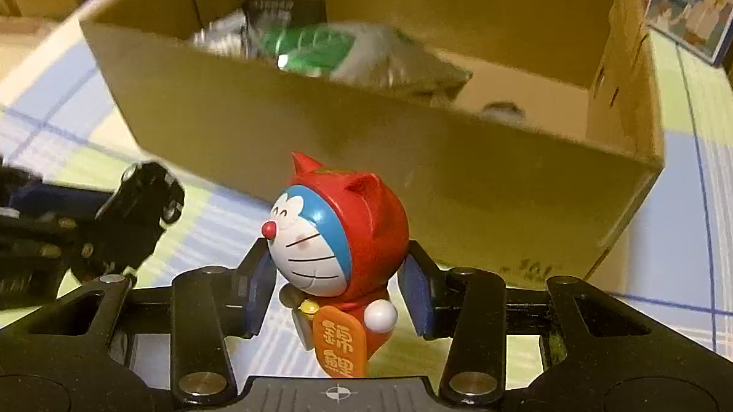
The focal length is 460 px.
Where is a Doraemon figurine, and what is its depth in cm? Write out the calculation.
Pixel: (336, 227)
Edge pixels: (272, 257), (391, 276)
Size in pixels = √((391 - 272)² + (276 - 257)²) = 121 px
Actual size ≈ 3.3 cm
Depth = focal length × actual size / size in pixels = 460 × 3.3 / 121 = 12.5 cm
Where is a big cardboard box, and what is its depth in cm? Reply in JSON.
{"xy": [528, 202], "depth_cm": 19.5}
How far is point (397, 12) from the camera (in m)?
0.40
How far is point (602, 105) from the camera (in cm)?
28.8
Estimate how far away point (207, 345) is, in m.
0.07
